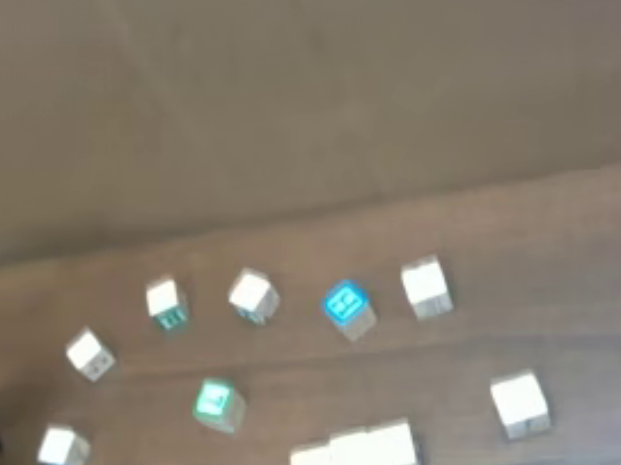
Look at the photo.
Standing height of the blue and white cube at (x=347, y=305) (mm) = 31
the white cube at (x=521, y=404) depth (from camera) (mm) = 506
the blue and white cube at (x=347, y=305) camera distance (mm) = 611
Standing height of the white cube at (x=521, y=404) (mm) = 29
